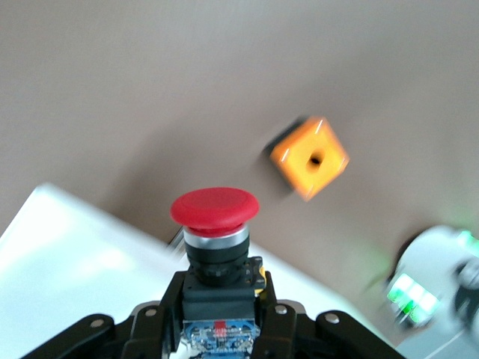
**Question:** I want to know how far the red button is from the camera. Round it. Reply in plain English.
**Answer:** About 5 inches from the camera.

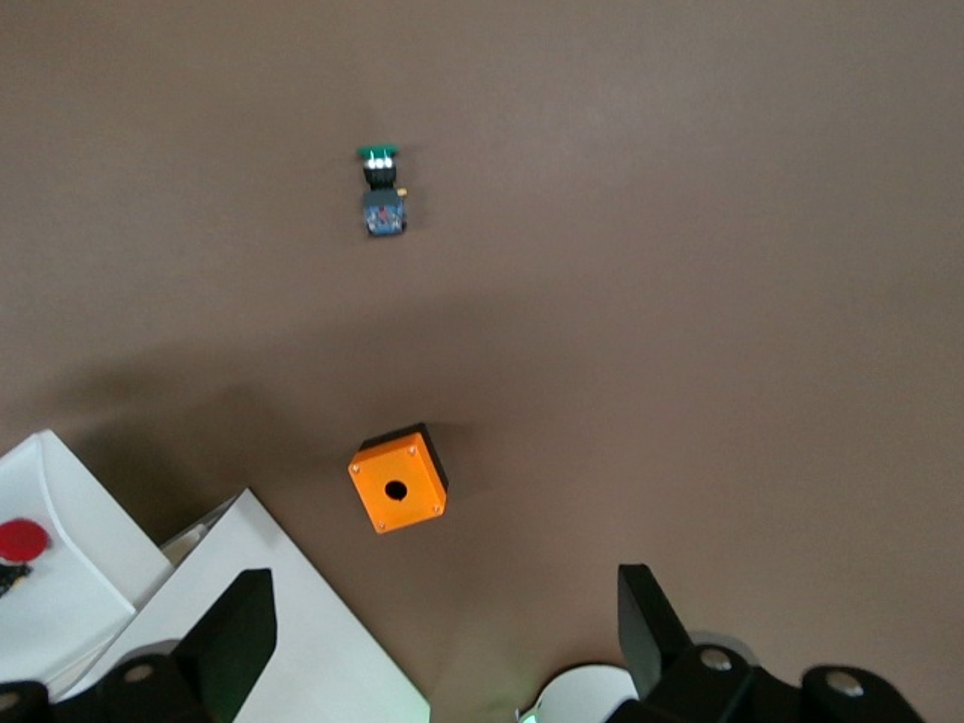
**Question:** I want to know how far the red button is from the camera. Round it. Reply in plain English.
**Answer:** About 19 inches from the camera.

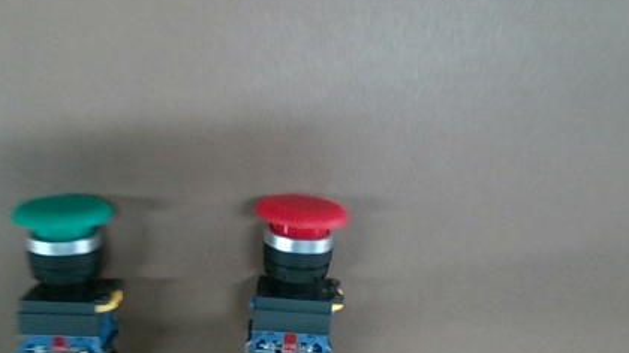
**Question:** I want to know how far the green button is from the camera. Round it. Reply in plain English.
**Answer:** About 9 inches from the camera.

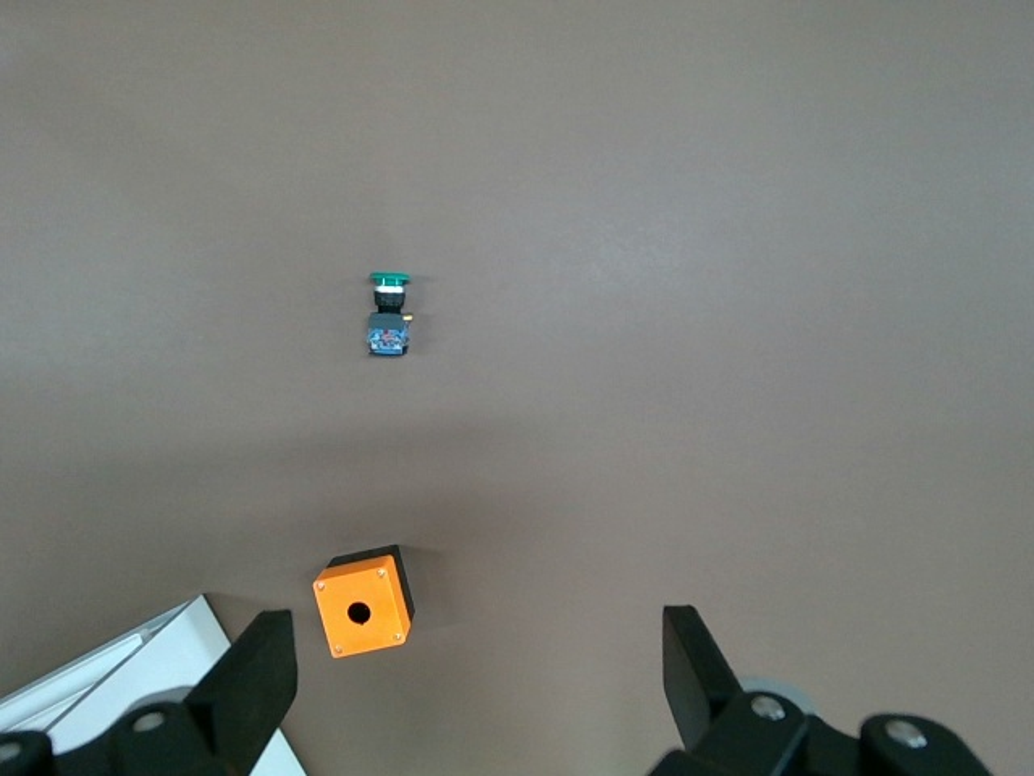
**Question:** I want to know how far the orange box is from the camera. Round it. Reply in plain English.
**Answer:** About 23 inches from the camera.

